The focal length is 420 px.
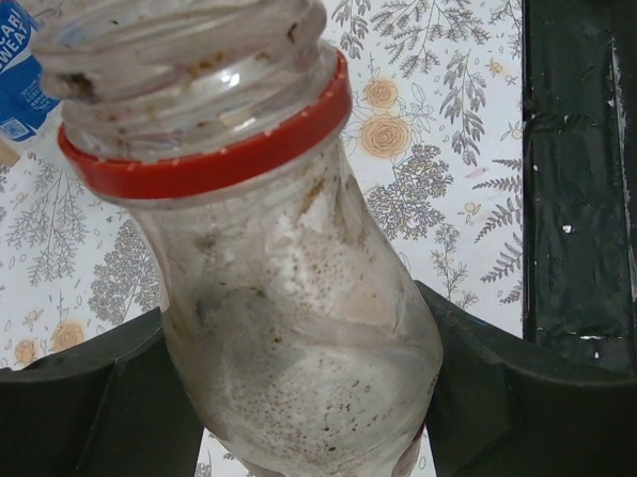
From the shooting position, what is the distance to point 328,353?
7.9cm

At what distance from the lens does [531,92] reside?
1.114ft

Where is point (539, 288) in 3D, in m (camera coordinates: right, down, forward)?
(0.158, 0.036, 0.298)

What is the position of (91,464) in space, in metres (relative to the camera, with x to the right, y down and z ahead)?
(-0.036, 0.036, 0.066)

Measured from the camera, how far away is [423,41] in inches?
14.49

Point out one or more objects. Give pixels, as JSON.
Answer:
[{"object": "clear plastic bottle", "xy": [290, 308]}]

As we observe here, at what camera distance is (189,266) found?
0.243 ft

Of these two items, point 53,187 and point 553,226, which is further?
point 53,187

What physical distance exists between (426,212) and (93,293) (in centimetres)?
28.1

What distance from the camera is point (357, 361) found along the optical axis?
0.081m

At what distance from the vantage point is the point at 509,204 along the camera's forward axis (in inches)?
12.39

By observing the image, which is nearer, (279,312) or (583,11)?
(279,312)

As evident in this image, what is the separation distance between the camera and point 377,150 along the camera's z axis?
1.131ft

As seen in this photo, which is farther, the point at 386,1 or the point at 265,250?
the point at 386,1

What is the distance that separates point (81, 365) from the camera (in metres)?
0.070

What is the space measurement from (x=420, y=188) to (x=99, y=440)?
11.64 inches

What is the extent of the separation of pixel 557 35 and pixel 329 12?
201 mm

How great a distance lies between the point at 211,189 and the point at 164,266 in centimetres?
2.4
